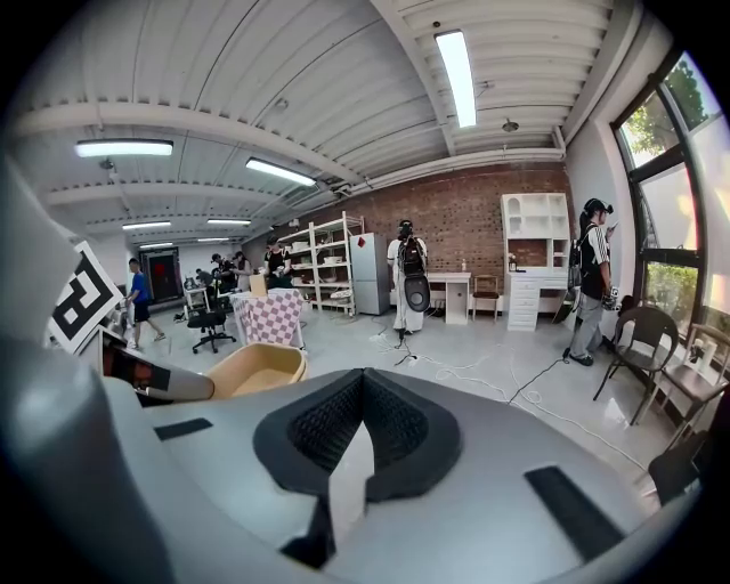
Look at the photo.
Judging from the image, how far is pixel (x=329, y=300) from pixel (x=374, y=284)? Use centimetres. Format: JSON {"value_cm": 130}
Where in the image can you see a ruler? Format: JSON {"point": null}
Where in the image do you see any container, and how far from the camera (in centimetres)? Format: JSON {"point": [259, 368], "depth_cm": 19}
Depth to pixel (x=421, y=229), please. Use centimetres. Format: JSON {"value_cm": 287}
